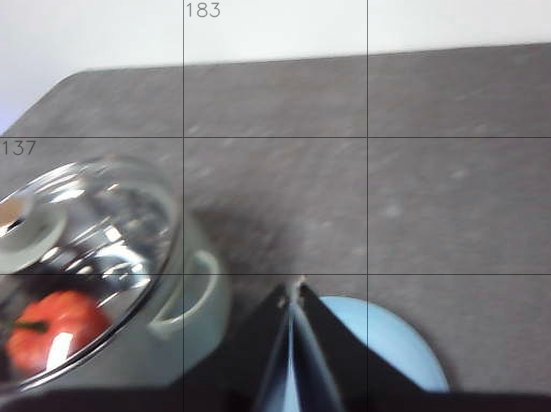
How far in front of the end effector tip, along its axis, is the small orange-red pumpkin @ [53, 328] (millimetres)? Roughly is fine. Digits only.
220
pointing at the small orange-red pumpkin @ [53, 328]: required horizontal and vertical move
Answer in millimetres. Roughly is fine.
left 196 and down 169
